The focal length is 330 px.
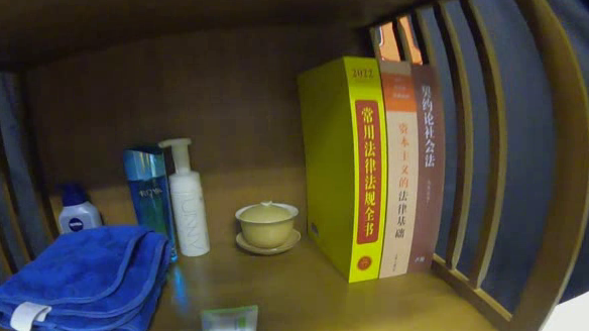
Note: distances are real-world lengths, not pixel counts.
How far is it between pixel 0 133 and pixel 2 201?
115mm

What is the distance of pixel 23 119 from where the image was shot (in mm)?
397

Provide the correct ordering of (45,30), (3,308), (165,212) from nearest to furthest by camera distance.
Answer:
(3,308), (45,30), (165,212)

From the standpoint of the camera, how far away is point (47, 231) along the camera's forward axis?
417 mm

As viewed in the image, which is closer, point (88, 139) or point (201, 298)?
point (201, 298)

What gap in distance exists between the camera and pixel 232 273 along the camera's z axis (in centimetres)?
39.9

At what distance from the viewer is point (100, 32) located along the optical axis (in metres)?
0.377

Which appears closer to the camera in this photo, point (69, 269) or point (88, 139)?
point (69, 269)

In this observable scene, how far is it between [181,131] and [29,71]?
299mm

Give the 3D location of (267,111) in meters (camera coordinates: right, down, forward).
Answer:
(-0.037, -0.097, 0.512)

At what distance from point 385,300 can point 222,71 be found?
42.3 centimetres

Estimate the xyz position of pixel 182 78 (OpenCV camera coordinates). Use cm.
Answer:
(-16.0, -16.1, 47.6)

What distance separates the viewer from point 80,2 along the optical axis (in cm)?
26.6

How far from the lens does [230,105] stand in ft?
1.634

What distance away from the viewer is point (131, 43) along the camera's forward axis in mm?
452

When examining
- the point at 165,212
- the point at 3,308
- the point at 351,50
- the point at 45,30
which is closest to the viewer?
the point at 3,308

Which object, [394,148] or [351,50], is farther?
[351,50]

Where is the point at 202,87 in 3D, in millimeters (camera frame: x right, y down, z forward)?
(-132, -142, 485)

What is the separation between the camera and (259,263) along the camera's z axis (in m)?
0.432

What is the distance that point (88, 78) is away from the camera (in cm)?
44.0

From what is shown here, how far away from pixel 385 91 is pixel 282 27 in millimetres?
244

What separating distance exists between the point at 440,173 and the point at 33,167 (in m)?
0.589

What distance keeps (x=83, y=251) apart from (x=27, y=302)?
0.298 feet
